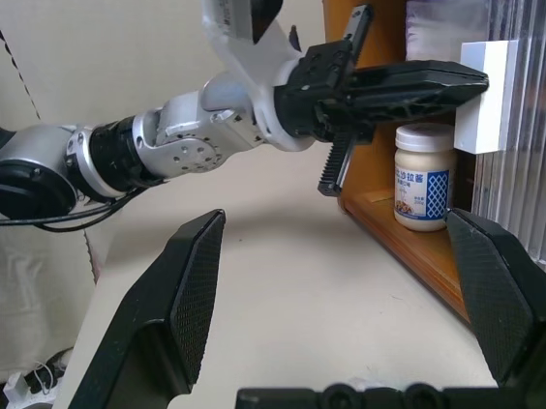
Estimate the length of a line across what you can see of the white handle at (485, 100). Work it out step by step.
Actual size ~ 5.4 cm
Edges: (481, 152), (490, 41)
Apparent size = sqrt((490 - 481)**2 + (152 - 41)**2) = 111 px
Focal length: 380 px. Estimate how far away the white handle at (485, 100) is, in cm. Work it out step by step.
Depth = focal length * actual size / apparent size = 380 * 5.4 / 111 = 18.5 cm
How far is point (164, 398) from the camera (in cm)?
7.4
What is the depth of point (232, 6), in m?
0.177
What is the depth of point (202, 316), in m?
0.085
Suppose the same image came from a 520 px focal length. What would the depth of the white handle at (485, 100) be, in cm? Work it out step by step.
Depth = focal length * actual size / apparent size = 520 * 5.4 / 111 = 25.3 cm
